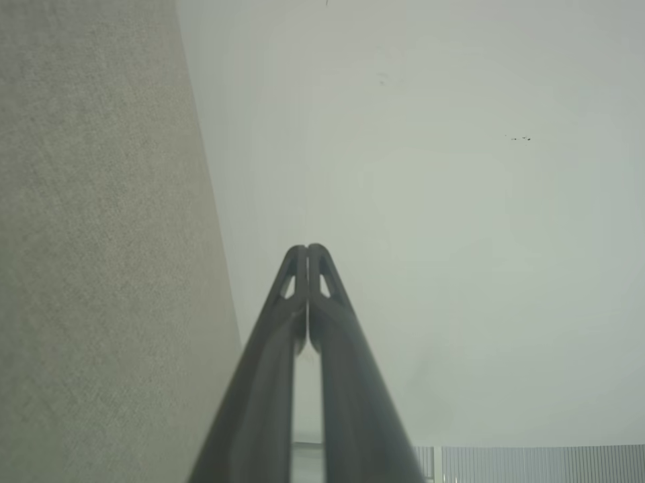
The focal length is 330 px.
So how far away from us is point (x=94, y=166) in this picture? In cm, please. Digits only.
17.8
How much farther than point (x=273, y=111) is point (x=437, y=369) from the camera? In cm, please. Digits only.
37.8
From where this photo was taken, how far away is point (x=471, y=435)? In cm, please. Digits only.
100.6
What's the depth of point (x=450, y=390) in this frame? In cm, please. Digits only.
92.0
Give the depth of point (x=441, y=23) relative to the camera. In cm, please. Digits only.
46.4
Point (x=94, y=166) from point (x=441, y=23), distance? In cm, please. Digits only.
50.1
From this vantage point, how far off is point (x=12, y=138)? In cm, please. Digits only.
13.0
